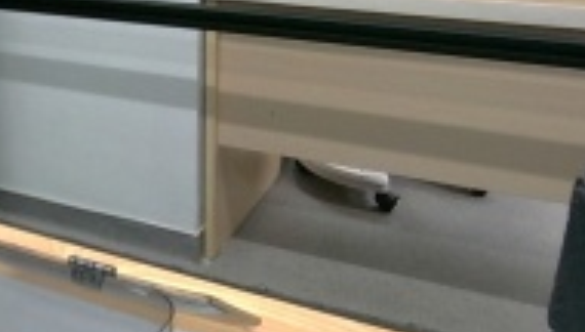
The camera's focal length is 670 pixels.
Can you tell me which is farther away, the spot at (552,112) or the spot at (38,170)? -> The farther one is the spot at (38,170).
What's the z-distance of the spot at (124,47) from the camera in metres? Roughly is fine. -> I'd estimate 1.5 m.
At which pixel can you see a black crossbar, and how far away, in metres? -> (389,35), 1.1 m
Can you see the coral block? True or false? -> False
